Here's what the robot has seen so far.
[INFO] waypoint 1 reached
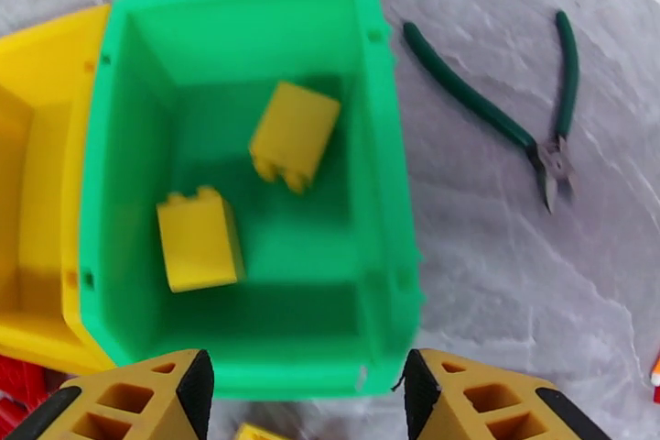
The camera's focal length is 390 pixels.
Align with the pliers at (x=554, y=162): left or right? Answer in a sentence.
To bring the tool in line with the pliers at (x=554, y=162), nudge it right.
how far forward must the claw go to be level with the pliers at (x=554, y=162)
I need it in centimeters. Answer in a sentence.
Moving straight along its axis, the tool tip reaches the level of the pliers at (x=554, y=162) after 11.7 centimetres.
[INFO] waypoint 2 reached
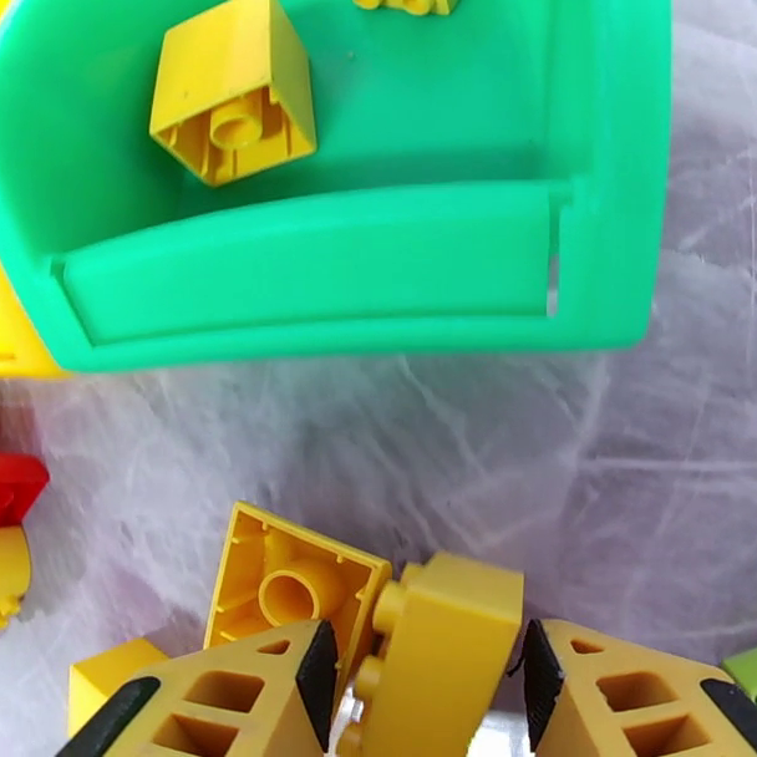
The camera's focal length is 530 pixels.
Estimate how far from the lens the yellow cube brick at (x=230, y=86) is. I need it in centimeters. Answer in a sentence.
The image puts the yellow cube brick at (x=230, y=86) at a depth of 9.3 centimetres.
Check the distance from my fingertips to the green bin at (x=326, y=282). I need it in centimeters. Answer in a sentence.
The distance from the fingertips to the green bin at (x=326, y=282) is 6.8 centimetres.
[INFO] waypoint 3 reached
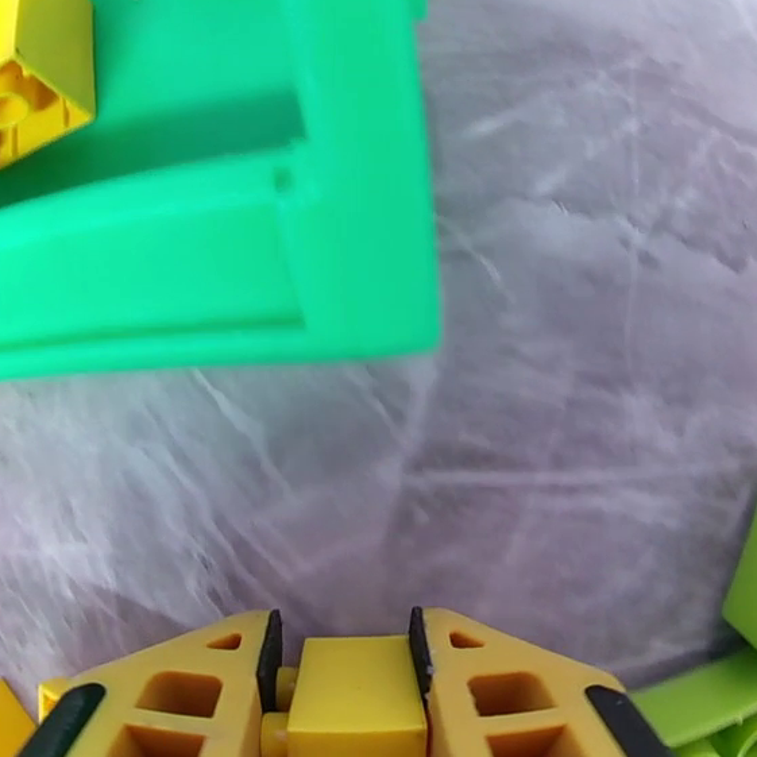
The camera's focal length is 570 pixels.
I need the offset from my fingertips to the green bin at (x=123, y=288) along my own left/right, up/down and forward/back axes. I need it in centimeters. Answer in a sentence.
The fingertips will meet the green bin at (x=123, y=288) after a gripper-frame move of 2.9 centimetres to the left, 6.1 centimetres up and 0.5 centimetres forward.
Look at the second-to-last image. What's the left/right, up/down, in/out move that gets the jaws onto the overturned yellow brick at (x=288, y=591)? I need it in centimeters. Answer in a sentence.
The hand-frame displacement from the fingertips to the overturned yellow brick at (x=288, y=591) is 3.0 centimetres to the left, 0.3 centimetres up and 0.9 centimetres forward.
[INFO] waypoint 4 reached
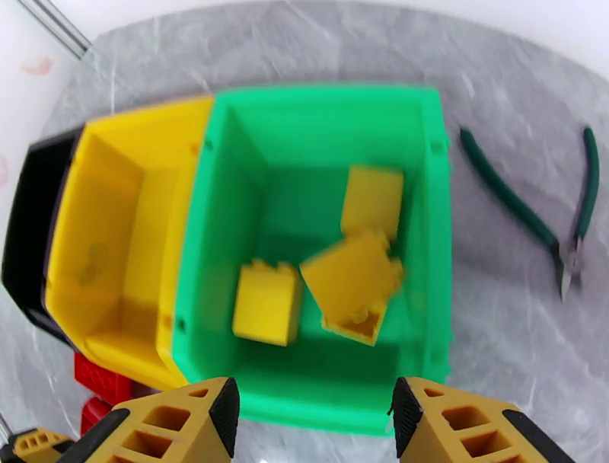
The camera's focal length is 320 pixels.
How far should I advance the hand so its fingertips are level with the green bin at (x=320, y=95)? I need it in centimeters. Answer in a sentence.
For the fingertips to be even with the green bin at (x=320, y=95), the arm must advance 10.8 centimetres.
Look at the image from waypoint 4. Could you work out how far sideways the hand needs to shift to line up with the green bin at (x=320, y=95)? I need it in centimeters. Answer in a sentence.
To be in line with the green bin at (x=320, y=95), the fingertips should slide 0.2 centimetres to the right.
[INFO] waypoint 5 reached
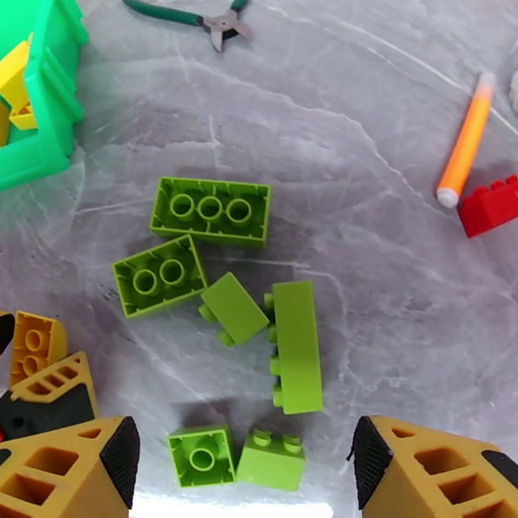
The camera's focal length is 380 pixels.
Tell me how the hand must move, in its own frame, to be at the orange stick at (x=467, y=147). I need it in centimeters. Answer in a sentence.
In the end effector's own frame, reaching the orange stick at (x=467, y=147) takes a move of 14.6 centimetres to the right, 5.1 centimetres up and 15.6 centimetres forward.
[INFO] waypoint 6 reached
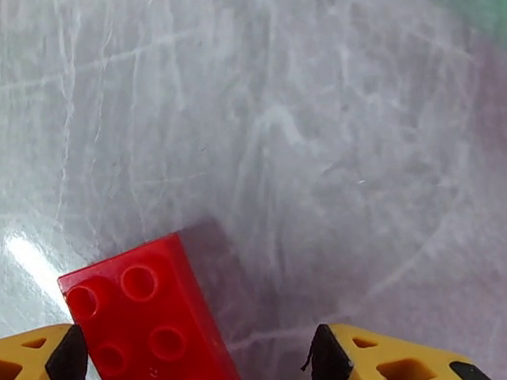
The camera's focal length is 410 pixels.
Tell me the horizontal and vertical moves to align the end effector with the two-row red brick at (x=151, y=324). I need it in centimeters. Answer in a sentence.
To face the two-row red brick at (x=151, y=324) head-on, the hand should translate 1.2 centimetres to the left and 0.6 centimetres up.
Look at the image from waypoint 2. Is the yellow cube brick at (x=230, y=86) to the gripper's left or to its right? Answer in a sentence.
To line up with the yellow cube brick at (x=230, y=86), the gripper must shift left.
